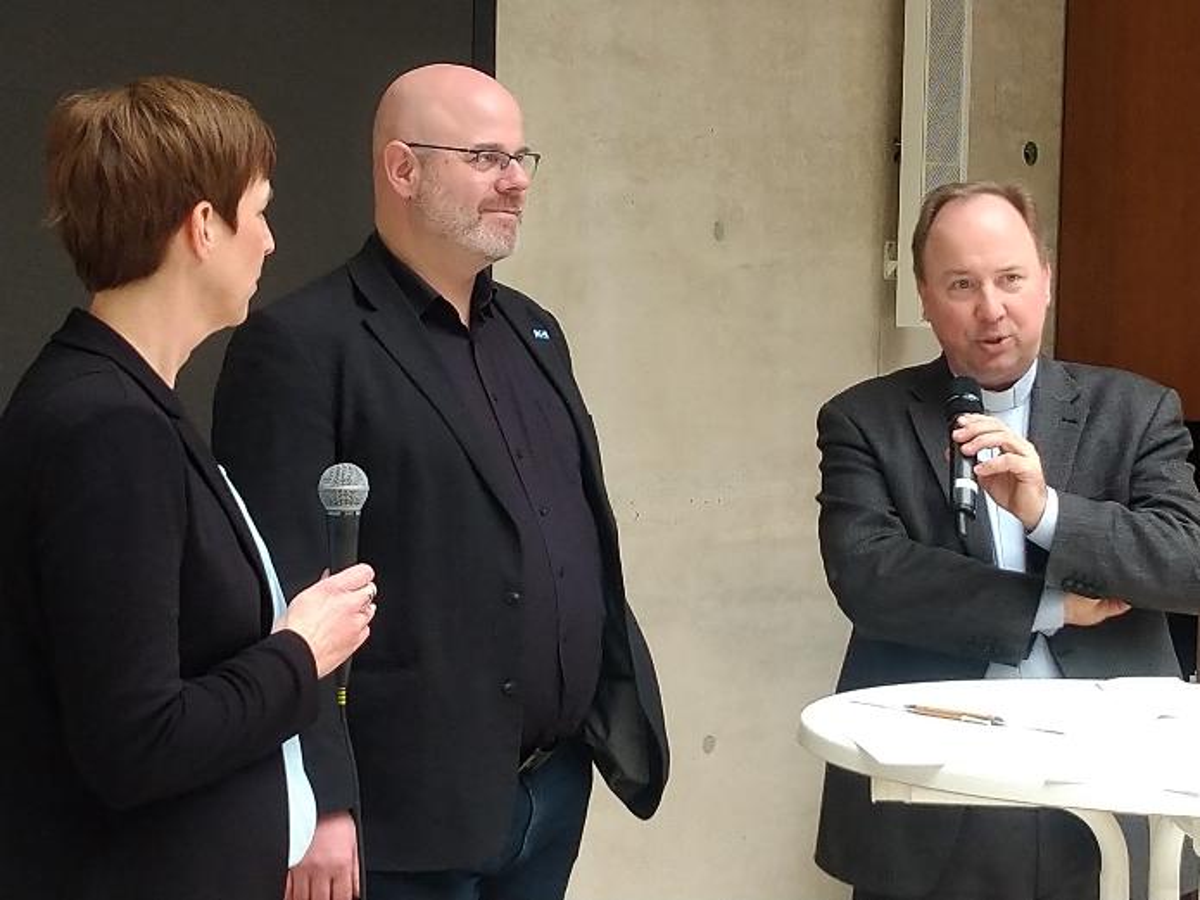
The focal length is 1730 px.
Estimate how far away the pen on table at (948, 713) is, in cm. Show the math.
Endpoints: (904, 708), (1005, 722)
Actual size ≈ 13.1 cm
Apparent size = √((1005 − 904)² + (722 − 708)²) = 102 px
Distance from the camera = focal length × actual size ÷ apparent size = 1730 × 13.1 ÷ 102 = 222.2 cm
